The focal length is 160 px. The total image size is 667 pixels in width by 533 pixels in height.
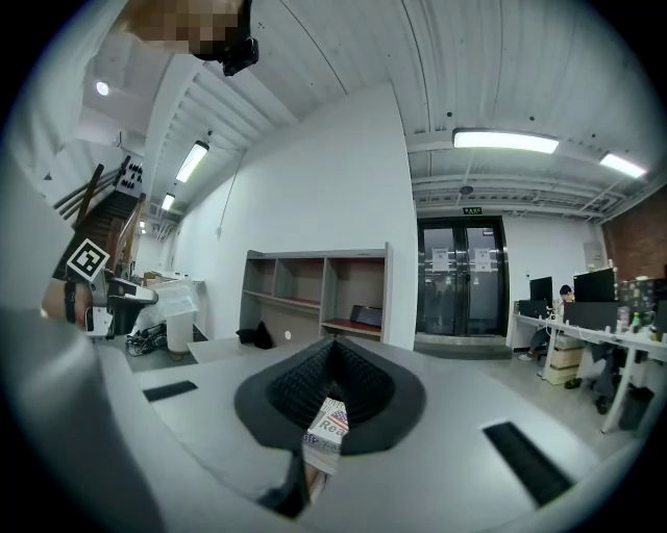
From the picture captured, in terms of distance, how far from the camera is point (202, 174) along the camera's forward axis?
7.483 feet

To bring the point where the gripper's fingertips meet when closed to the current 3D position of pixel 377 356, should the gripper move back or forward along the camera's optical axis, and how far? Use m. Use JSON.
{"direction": "back", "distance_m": 0.026}

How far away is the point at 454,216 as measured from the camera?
2820mm

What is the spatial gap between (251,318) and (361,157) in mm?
1235

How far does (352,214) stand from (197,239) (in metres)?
2.648

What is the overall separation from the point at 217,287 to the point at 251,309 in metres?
0.791

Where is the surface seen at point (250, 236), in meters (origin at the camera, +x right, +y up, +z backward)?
(-0.724, 0.202, -1.206)

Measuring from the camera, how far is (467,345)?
2.210 meters

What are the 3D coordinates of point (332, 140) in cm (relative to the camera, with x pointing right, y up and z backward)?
(-3.3, 88.1, -97.8)

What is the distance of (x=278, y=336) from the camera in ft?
2.878

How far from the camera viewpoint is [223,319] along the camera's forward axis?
1237 millimetres

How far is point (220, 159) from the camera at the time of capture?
1.992 meters

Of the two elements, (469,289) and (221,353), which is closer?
(221,353)

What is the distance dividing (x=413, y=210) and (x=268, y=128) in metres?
2.076

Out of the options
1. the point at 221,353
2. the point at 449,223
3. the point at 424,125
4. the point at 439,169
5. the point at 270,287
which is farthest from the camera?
the point at 449,223

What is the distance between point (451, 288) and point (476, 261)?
752 millimetres

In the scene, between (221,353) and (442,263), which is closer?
(221,353)

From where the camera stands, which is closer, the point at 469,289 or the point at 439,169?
the point at 439,169

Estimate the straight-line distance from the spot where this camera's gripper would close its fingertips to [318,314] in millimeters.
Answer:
712

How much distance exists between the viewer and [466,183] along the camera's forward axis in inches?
68.54

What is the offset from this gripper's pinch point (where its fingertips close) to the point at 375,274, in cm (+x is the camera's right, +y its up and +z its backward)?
(17.5, -0.6, -57.3)

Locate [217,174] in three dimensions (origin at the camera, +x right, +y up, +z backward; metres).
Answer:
(-2.203, 1.591, -2.251)

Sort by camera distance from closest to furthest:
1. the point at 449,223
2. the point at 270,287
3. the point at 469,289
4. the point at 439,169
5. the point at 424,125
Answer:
1. the point at 270,287
2. the point at 424,125
3. the point at 439,169
4. the point at 469,289
5. the point at 449,223

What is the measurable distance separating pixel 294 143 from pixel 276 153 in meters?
0.229

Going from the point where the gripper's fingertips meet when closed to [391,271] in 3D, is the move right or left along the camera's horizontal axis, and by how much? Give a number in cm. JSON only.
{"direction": "right", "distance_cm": 22.3}

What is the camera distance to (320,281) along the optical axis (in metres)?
0.807

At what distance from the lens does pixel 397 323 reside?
60.8 centimetres
